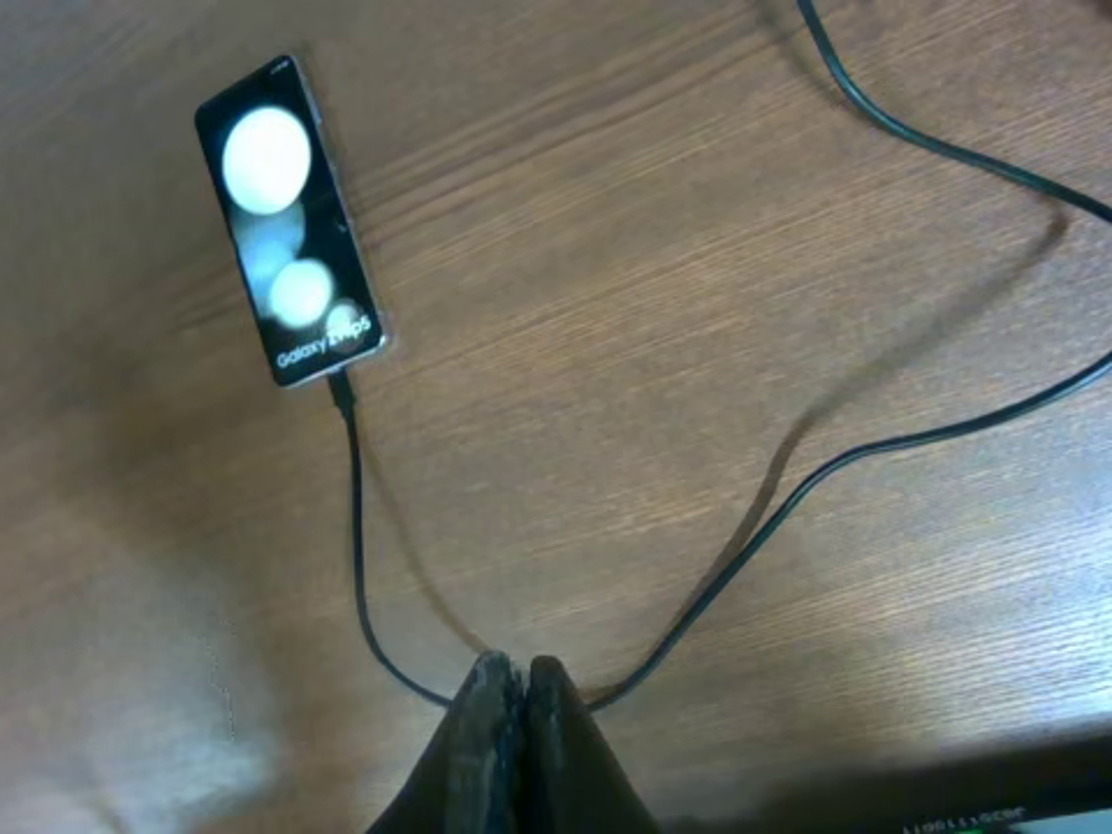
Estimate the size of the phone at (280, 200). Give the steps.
Real span ≈ 16.6 cm
Edge pixels: (244, 80), (333, 370)
Span in pixels = sqrt((333 - 244)^2 + (370 - 80)^2) = 303 px
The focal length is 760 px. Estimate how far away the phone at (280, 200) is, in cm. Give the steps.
Distance from the camera = focal length * real span / span in pixels = 760 * 16.6 / 303 = 41.6 cm
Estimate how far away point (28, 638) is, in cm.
47.7
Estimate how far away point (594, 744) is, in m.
0.069
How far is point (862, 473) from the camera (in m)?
0.312
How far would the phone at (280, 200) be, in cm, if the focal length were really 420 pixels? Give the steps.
Distance from the camera = focal length * real span / span in pixels = 420 * 16.6 / 303 = 23.0 cm
